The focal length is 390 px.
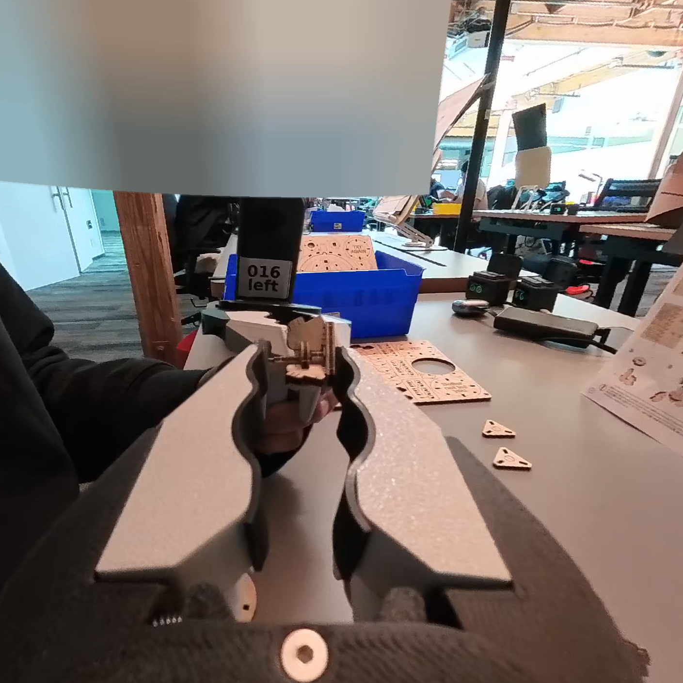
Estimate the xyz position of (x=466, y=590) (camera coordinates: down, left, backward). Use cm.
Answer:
(3.9, -1.9, -5.9)

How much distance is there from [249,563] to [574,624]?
5.3 cm

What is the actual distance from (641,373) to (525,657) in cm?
44.6

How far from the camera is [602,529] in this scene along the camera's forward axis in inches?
10.32

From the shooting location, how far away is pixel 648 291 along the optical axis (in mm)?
3454

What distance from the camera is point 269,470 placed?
28.0 centimetres

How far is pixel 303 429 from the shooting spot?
0.27m

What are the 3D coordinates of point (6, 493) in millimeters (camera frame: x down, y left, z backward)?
(86, 190, -194)

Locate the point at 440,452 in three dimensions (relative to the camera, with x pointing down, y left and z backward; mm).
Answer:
(26, -21, -87)

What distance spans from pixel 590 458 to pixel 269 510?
271 mm

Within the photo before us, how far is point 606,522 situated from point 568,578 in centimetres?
26.3

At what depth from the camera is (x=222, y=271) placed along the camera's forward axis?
37.69 inches

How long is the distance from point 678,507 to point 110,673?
36.9 centimetres

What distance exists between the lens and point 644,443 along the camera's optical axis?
1.197 feet

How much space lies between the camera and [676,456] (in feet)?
1.14

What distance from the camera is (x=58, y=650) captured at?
4.5 centimetres

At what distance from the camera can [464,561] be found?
0.208 ft
